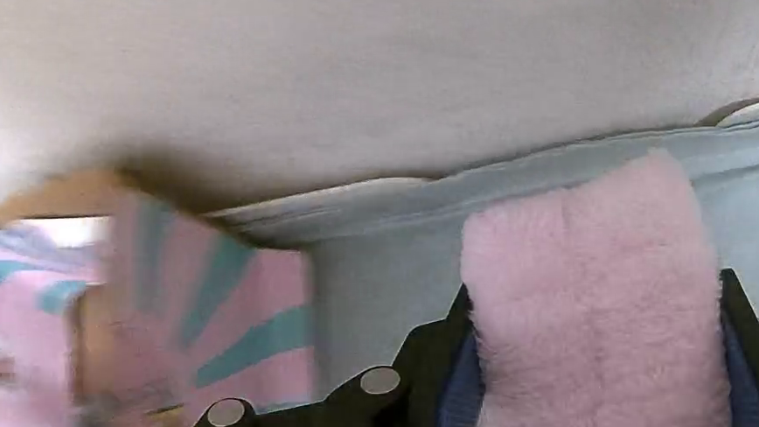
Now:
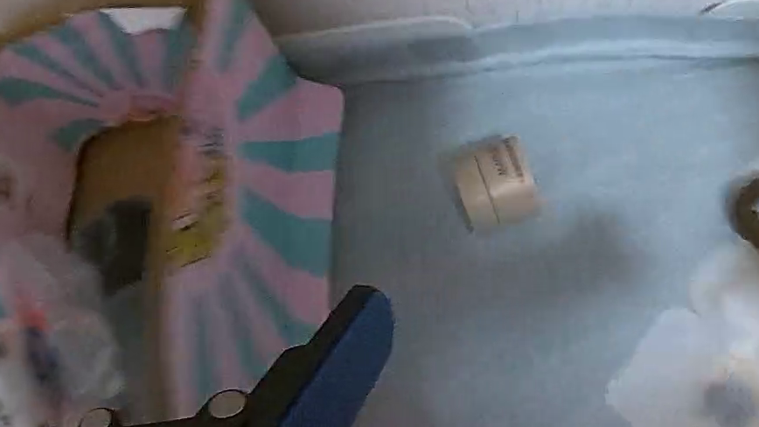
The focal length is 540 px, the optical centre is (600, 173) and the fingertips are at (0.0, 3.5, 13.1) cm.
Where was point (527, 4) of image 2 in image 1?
[490, 149]
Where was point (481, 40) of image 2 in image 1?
[445, 190]
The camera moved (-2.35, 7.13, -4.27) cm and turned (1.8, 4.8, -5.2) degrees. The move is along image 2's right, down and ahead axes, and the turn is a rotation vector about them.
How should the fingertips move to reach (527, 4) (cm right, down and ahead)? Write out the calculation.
Same point in image 1: (490, 149)
Lens distortion: small
Without the rotation = (490, 149) rotated by (-1.8, -4.8, 5.2) degrees = (444, 154)
Parallax in y = 154 - 4 = 150 px
Pixels from centre = 154 - 173 = -19 px
Depth = (focal length · move down - pixels from centre · move ahead) / parallax = (540 · 7.13 - (-19) · (-4.27)) / 150 = (3850.2 - 81.13) / 150 = 3769.07 / 150 = 25.1 cm
Right of the camera ≈ -3.5 cm
Down from the camera ≈ -8.2 cm
Offset = (right, down, depth) - fingertips = (-3.5, -8.2, 25.1) - (0.0, 3.5, 13.1) = (-3.5, -11.7, 12.0) cm
Between the fingers? no
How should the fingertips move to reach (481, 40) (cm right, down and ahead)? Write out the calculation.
Same point in image 1: (445, 190)
Lens distortion: small
Without the rotation = (445, 190) rotated by (-1.8, -4.8, 5.2) degrees = (393, 191)
Parallax in y = 191 - 40 = 151 px
Pixels from centre = 191 - 173 = 18 px
Depth = (focal length · move down - pixels from centre · move ahead) / parallax = (540 · 7.13 - 18 · (-4.27)) / 151 = (3850.2 - (-76.86)) / 151 = 3927.06 / 151 = 26.0 cm
Right of the camera ≈ -6.0 cm
Down from the camera ≈ -6.7 cm
Offset = (right, down, depth) - fingertips = (-6.0, -6.7, 26.0) - (0.0, 3.5, 13.1) = (-6.0, -10.2, 12.9) cm
Between the fingers? no
